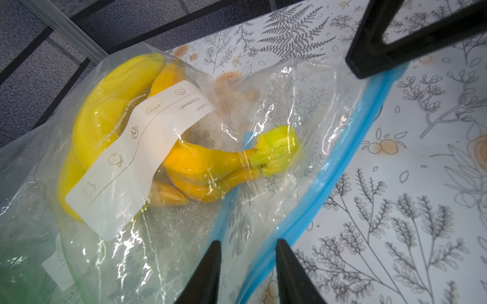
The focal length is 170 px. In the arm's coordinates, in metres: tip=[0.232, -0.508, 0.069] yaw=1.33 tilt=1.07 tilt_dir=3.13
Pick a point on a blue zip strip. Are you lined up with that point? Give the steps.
Blue zip strip: at (290, 229)
Going straight down, the gripper lands at: (270, 252)
Gap right in the picture ≈ 0.017 m
Gap up in the picture ≈ 0.014 m
Picture right, in the arm's axes = (cos(yaw), sin(yaw)) = (cos(1.33), sin(1.33)) = (0.238, 0.971)
Picture up, in the arm's axes = (-sin(yaw), cos(yaw)) = (-0.971, 0.238)
Move = gap right × picture right + gap up × picture up = 0.017 × (0.238, 0.971) + 0.014 × (-0.971, 0.238) = (-0.010, 0.020) m
New position = tip + move = (0.232, -0.508) + (-0.010, 0.020) = (0.222, -0.488) m
Length of the move = √((-0.010)² + 0.020²) = 0.022 m
Lined up (within 0.02 m)? 0.022 ≥ 0.02, so no
